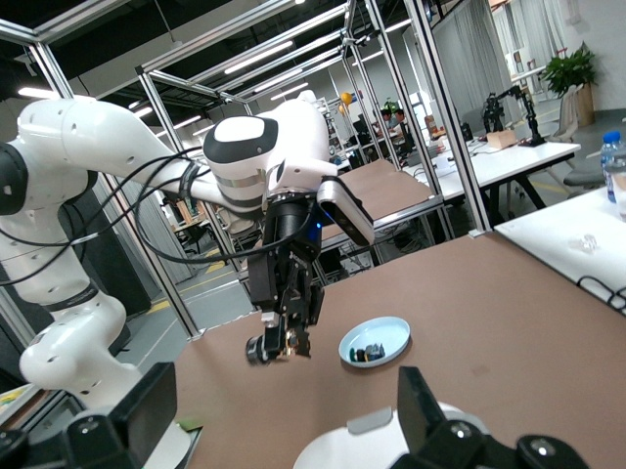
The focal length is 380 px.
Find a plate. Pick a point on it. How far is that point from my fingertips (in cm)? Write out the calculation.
Where the fingertips would meet: pixel (290, 373), depth ≈ 16.4 cm
Plate: pixel (389, 331), depth ≈ 95.3 cm
Ahead = object depth - fingertip depth = 95.3 - 16.4 = 78.9 cm
Right of the fingertips ≈ 19.8 cm
Down from the fingertips ≈ 18.1 cm
Straight-line distance = √(ahead² + right² + down²) = √(78.9² + 19.8² + 18.1²) = 83.3 cm
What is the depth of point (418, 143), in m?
1.918
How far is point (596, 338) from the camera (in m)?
0.687
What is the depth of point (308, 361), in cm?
99.4
